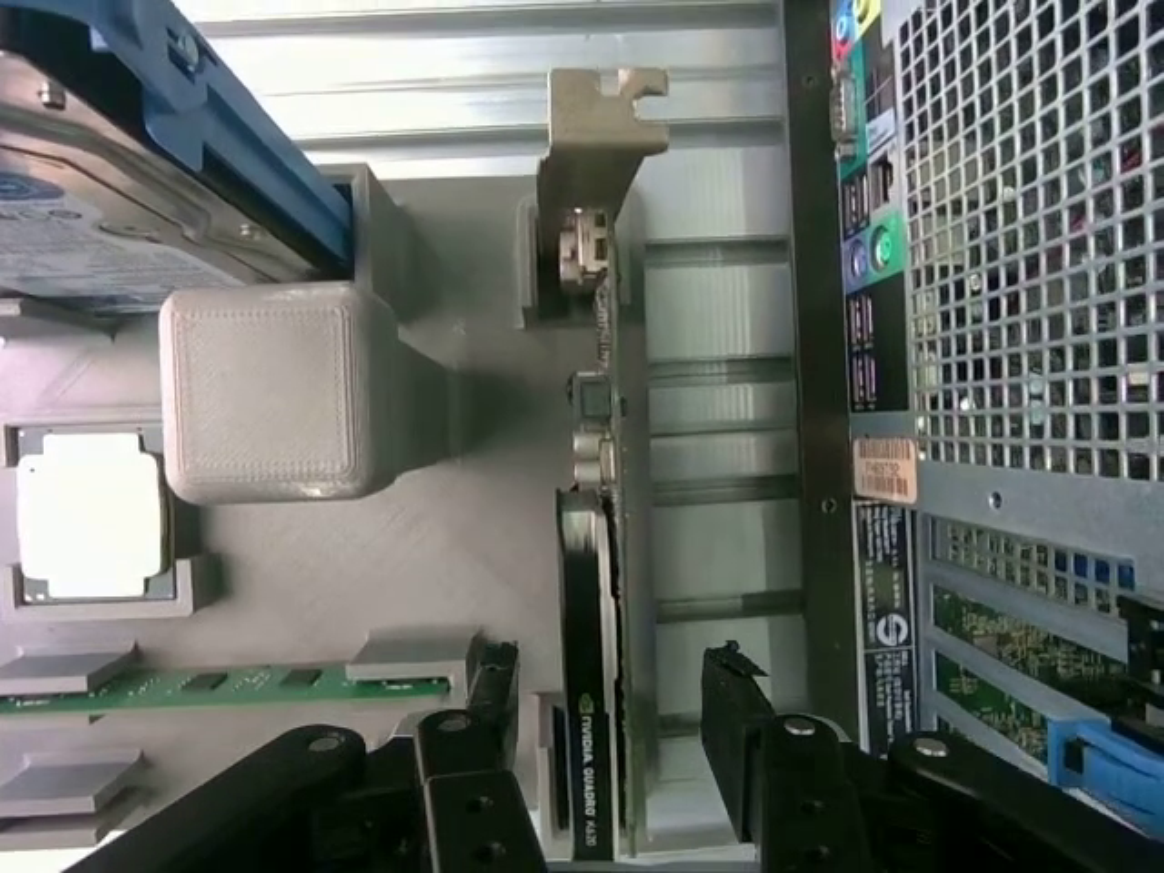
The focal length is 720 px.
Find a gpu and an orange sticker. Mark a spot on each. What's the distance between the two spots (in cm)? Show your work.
Gpu: pixel (588, 726), depth ≈ 16.1 cm
Orange sticker: pixel (883, 471), depth ≈ 20.3 cm
Offset in the image plane ≈ 10.1 cm
Depth offset = 20.3 - 16.1 = 4.2 cm
Distance = √(offset in the image plane² + depth offset²) = √(10.1² + 4.2²) = 10.9 cm
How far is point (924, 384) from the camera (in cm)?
17.9
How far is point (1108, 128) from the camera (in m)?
0.117
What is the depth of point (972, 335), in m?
0.159
